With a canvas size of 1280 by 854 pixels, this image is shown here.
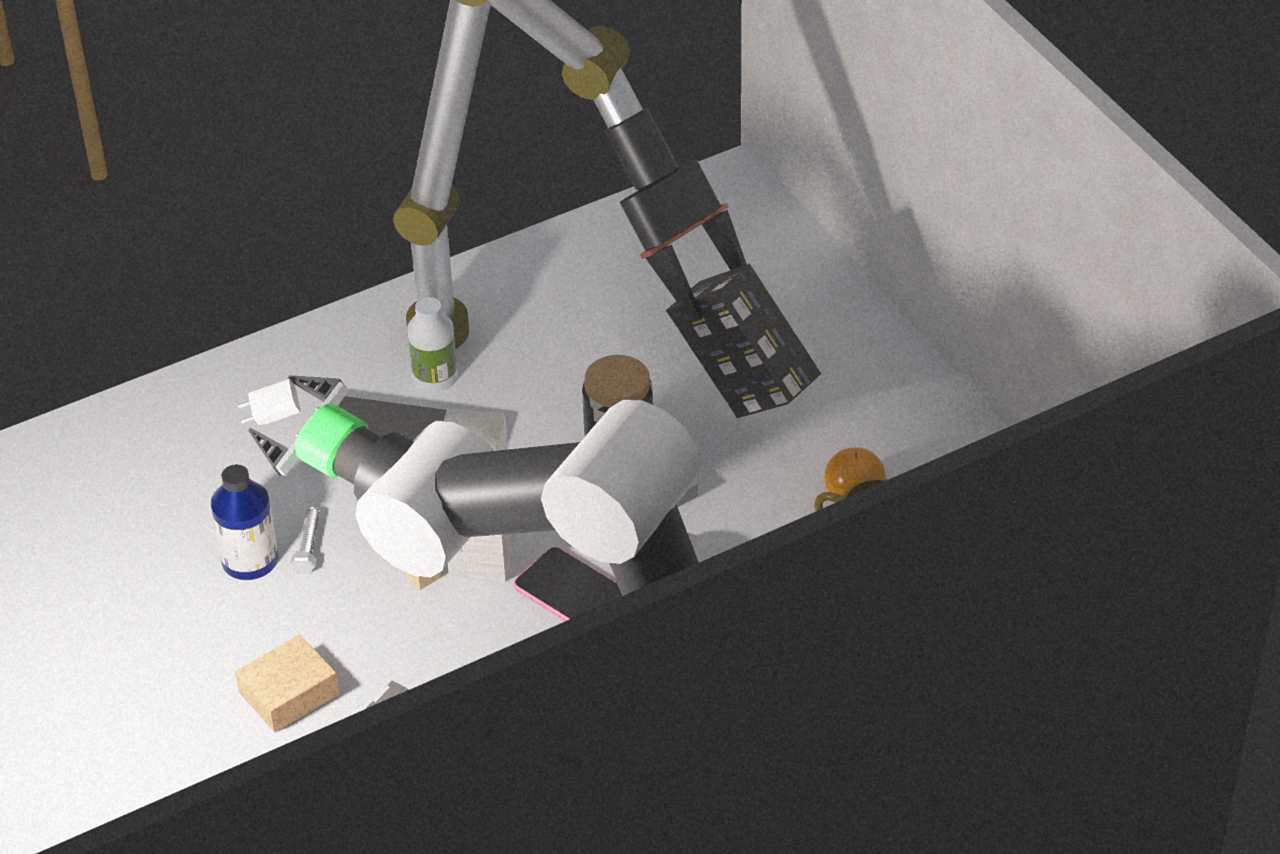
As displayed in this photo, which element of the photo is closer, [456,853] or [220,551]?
[456,853]

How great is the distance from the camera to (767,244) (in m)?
3.63

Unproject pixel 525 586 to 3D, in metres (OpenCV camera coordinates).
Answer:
(-0.127, 0.177, 3.231)

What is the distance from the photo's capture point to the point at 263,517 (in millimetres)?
3203

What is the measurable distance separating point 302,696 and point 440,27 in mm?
2404

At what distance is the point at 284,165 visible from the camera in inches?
197.65

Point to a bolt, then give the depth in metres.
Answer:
(306, 545), 3.265 metres

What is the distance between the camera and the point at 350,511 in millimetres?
3326

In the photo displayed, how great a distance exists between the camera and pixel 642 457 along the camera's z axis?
8.969 feet

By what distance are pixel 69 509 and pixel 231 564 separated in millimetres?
228

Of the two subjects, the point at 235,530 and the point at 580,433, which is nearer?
the point at 235,530

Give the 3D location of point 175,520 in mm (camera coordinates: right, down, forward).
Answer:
(-530, 107, 3322)

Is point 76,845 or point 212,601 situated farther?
point 212,601

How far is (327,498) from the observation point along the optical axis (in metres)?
3.34

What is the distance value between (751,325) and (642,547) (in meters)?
0.55

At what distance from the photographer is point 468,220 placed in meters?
4.91

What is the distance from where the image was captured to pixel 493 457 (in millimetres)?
2845

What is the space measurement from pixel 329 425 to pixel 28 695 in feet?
1.60

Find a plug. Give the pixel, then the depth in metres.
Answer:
[272, 402], 3.009 metres
